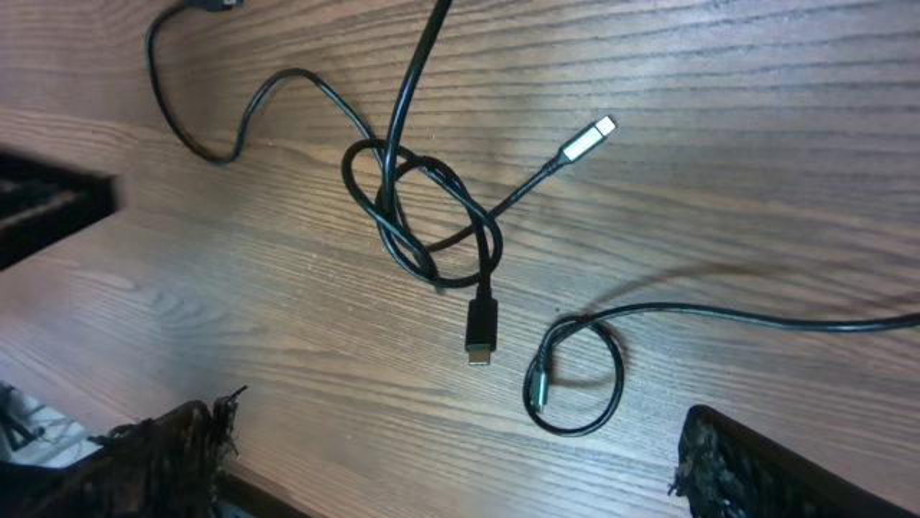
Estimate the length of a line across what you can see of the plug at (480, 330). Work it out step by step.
Physical size ≈ 2.7 cm
Edges: (479, 365), (482, 297)
Size in pixels = √((482 - 479)² + (365 - 297)²) = 68 px
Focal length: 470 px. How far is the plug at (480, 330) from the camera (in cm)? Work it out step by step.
Depth = focal length × physical size / size in pixels = 470 × 2.7 / 68 = 18.7 cm
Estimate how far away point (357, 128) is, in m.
0.303
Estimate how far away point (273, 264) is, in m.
0.376
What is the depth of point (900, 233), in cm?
20.0
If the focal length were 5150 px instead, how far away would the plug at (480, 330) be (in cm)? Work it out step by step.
Depth = focal length × physical size / size in pixels = 5150 × 2.7 / 68 = 204.5 cm
